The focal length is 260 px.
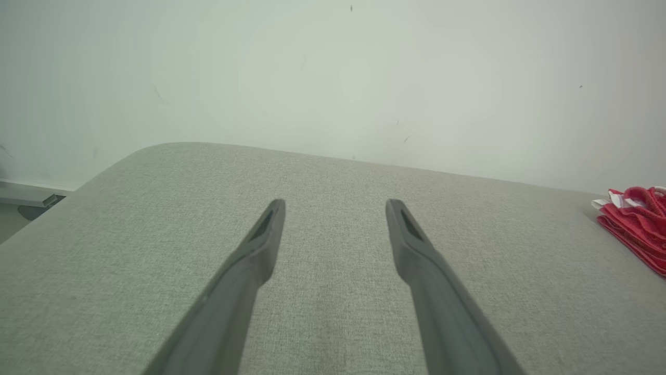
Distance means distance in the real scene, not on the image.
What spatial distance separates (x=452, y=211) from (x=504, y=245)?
66 mm

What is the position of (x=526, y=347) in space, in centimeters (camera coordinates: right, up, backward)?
(15.0, -12.7, -18.1)

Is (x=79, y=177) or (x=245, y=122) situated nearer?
(x=245, y=122)

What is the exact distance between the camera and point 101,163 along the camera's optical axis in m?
0.61

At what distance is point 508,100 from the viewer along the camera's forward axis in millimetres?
557

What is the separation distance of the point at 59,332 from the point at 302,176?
260 millimetres

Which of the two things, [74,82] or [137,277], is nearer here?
[137,277]

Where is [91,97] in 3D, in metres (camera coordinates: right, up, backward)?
(-0.520, 0.181, -0.530)

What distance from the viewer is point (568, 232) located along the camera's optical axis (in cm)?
31.9

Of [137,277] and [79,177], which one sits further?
[79,177]

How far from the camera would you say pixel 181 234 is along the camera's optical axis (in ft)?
0.76

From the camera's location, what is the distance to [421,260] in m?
0.07

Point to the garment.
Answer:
(637, 221)

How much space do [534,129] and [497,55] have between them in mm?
214

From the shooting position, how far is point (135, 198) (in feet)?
0.89

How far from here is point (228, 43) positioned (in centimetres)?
49.0

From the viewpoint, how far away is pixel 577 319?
205mm

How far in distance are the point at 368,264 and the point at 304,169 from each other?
0.18m
